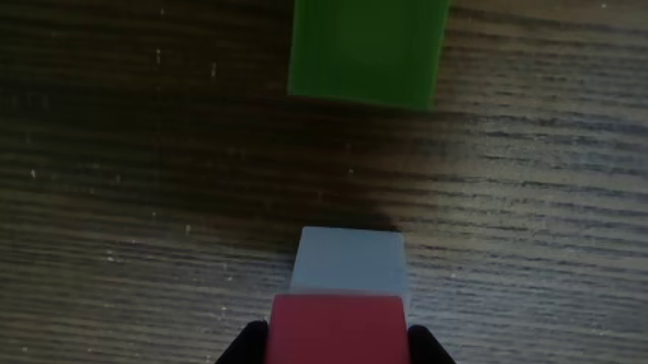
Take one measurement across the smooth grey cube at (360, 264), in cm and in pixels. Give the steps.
Actual size ~ 2.6 cm
Edges: (296, 255), (405, 271)
Apparent size = sqrt((405 - 296)**2 + (271 - 255)**2) = 110 px
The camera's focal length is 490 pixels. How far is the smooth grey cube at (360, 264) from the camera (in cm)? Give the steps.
Distance from the camera = focal length * actual size / apparent size = 490 * 2.6 / 110 = 11.6 cm
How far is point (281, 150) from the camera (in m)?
0.120
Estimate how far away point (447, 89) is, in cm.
11.2
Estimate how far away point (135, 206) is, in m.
0.127
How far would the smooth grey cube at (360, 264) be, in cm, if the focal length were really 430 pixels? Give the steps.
Distance from the camera = focal length * actual size / apparent size = 430 * 2.6 / 110 = 10.2 cm
